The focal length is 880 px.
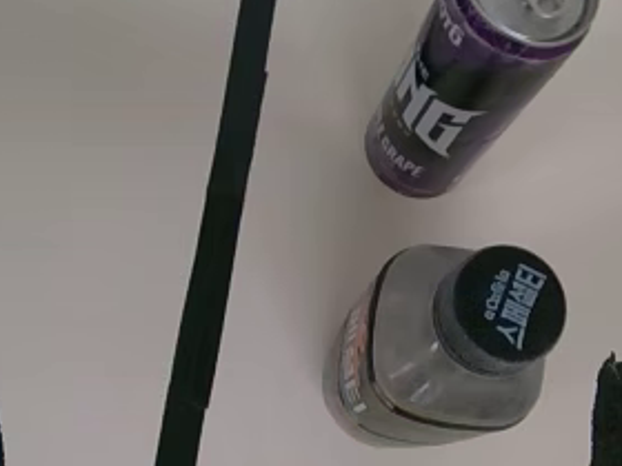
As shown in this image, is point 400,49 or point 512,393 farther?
point 400,49

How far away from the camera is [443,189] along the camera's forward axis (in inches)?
17.76

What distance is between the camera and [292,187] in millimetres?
449

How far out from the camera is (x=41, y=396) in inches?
15.59

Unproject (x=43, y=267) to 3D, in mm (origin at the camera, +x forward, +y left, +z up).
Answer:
(415, 125, -17)

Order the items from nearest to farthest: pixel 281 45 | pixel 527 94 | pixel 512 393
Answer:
pixel 512 393
pixel 527 94
pixel 281 45

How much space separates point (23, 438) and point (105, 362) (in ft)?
0.160

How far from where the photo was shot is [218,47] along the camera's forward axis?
469 mm

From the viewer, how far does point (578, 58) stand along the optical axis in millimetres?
505

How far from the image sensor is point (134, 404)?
1.316ft

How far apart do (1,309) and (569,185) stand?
29.9 centimetres

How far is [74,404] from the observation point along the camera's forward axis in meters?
0.397

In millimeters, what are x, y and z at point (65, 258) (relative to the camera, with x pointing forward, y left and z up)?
(418, 115, -13)

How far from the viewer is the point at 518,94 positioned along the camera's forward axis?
354 millimetres

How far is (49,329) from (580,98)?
0.312m

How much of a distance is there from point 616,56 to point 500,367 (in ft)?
1.006

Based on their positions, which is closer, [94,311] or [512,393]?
[512,393]

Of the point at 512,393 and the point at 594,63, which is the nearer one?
the point at 512,393

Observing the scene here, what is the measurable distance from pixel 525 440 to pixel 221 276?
0.565 feet

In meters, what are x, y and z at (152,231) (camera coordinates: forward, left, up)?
(0.430, 0.076, 0.000)

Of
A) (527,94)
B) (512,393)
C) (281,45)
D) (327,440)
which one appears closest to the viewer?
(512,393)

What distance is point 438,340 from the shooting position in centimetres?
29.0

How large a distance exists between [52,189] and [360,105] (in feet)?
0.535
